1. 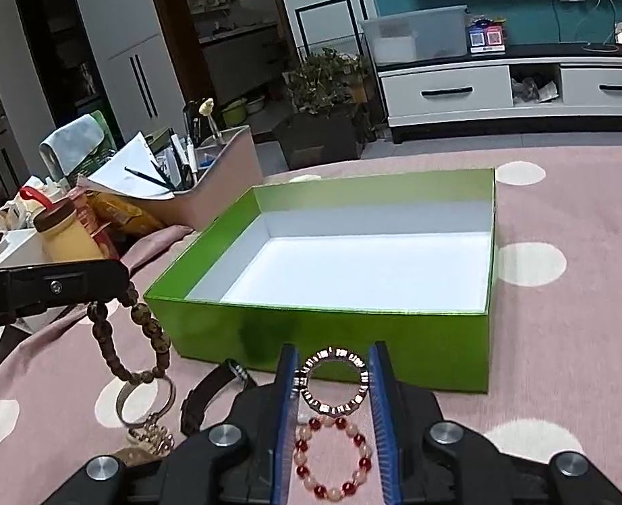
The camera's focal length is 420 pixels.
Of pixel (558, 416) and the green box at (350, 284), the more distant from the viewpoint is the green box at (350, 284).
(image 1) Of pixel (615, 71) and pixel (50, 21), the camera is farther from pixel (50, 21).
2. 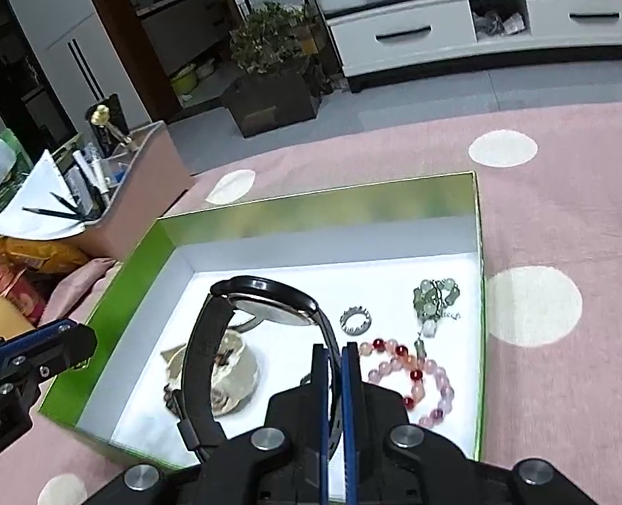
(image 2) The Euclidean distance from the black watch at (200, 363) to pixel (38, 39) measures 3.30 meters.
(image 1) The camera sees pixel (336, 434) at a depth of 0.26 meters.
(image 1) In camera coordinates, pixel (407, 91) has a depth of 1.78 meters.
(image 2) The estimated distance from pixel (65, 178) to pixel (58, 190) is 0.02 meters.
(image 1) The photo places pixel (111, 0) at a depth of 2.36 meters.
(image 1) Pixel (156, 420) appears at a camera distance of 0.31 meters.
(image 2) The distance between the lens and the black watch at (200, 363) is 0.14 meters.
